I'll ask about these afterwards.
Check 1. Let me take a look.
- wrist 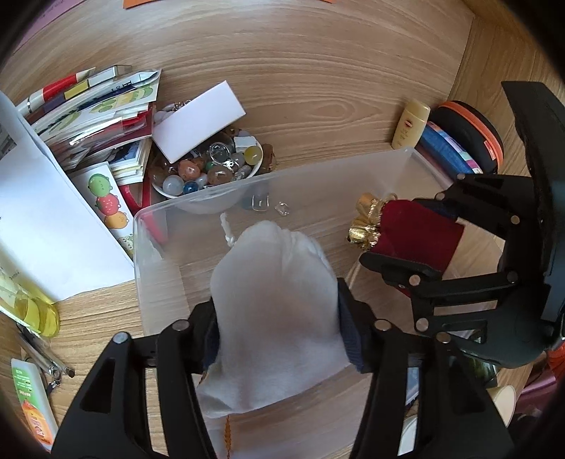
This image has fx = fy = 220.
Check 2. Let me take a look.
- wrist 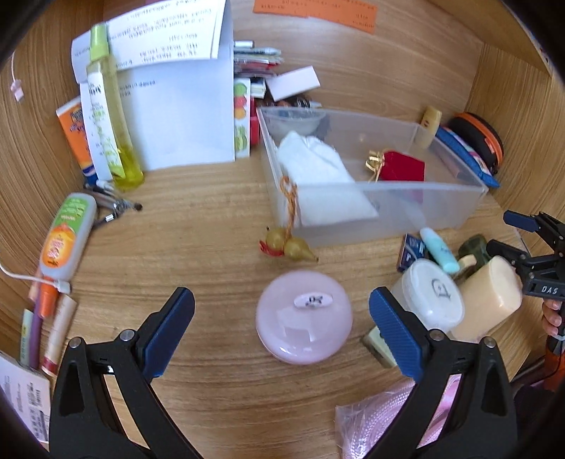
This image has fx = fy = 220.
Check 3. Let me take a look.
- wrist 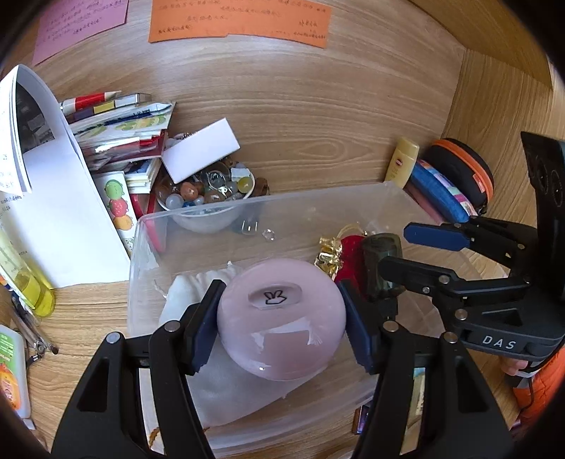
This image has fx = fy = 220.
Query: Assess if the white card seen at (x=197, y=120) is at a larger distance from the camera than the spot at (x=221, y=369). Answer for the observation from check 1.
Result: yes
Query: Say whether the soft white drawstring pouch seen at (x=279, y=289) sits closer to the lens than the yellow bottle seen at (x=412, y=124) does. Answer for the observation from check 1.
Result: yes
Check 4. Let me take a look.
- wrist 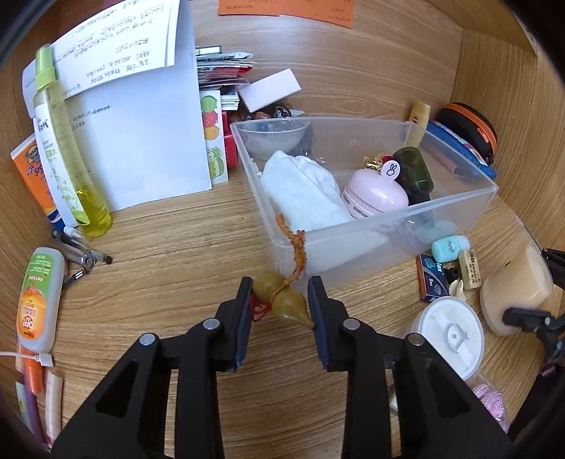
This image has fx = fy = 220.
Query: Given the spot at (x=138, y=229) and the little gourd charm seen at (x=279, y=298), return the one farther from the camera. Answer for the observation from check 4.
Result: Farther: the spot at (x=138, y=229)
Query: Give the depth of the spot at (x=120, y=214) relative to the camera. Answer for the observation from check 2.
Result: Roughly 197 millimetres from the viewpoint.
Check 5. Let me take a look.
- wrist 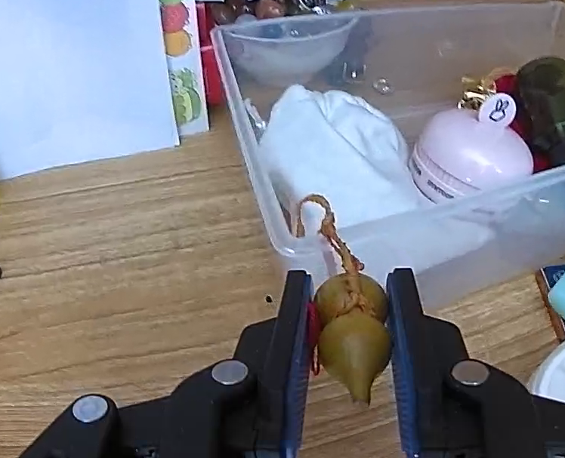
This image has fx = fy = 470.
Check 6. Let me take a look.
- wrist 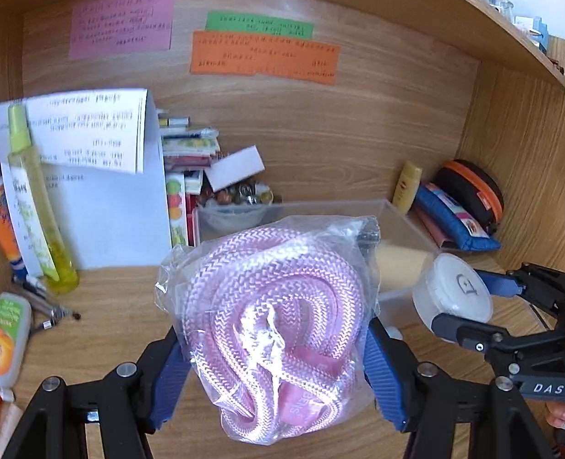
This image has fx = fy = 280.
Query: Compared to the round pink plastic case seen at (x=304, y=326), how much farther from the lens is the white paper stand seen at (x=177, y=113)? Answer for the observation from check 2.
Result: Looks like 102 millimetres.
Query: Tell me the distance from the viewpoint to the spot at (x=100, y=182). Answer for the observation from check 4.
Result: It's about 176 millimetres away.
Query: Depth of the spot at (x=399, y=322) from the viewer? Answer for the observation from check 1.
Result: It's roughly 157 millimetres from the lens.
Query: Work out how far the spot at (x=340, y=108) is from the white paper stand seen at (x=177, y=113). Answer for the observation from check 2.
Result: Estimated: 289 millimetres.
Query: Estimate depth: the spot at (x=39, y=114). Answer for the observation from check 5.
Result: 245 millimetres.
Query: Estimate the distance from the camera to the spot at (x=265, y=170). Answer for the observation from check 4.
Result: I'd estimate 163 millimetres.
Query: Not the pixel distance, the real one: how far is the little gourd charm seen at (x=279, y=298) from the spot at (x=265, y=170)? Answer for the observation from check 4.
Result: Close to 102 millimetres.
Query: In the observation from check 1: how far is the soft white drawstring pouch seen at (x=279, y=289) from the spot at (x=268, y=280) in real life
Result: Best guess: 7 millimetres.
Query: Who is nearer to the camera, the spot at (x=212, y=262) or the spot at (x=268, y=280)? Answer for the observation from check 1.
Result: The spot at (x=268, y=280) is the nearer one.
